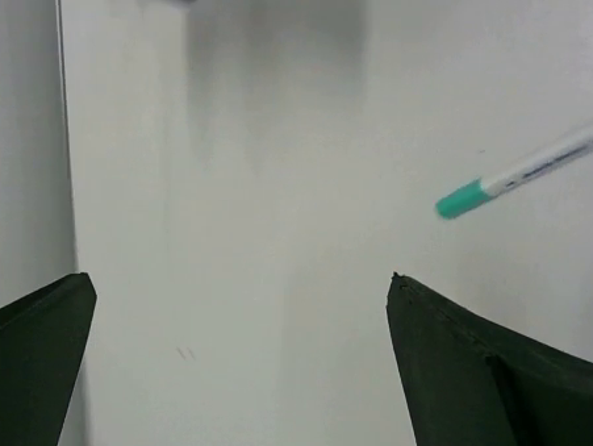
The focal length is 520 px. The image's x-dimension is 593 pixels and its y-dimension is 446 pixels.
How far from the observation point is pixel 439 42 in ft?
0.985

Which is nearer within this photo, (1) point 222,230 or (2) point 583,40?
(2) point 583,40

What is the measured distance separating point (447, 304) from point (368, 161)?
0.233 metres

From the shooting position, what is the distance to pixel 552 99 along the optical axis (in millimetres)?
268

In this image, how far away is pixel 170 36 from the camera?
0.455 metres

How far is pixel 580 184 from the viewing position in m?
0.265

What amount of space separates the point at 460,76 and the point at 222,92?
200 mm

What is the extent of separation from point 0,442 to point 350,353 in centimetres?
30.0

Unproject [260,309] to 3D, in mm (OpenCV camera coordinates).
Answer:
(-30, 72, 427)

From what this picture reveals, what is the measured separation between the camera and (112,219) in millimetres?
565

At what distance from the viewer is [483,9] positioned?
0.927ft

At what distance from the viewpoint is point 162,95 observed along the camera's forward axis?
474mm

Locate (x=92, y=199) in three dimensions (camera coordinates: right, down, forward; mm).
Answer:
(-240, -28, 589)

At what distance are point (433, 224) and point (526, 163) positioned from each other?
63mm

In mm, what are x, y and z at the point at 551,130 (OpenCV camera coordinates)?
(129, -47, 270)

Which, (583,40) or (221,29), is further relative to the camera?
(221,29)

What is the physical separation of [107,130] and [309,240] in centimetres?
29.3

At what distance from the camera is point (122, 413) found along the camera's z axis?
2.007 ft

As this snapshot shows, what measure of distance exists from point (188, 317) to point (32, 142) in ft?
1.110

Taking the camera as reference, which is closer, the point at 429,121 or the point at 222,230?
the point at 429,121

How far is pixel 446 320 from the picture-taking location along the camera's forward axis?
4.16 inches

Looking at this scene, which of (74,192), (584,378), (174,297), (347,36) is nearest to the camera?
(584,378)

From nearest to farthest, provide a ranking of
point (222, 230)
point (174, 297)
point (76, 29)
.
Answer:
point (222, 230), point (174, 297), point (76, 29)
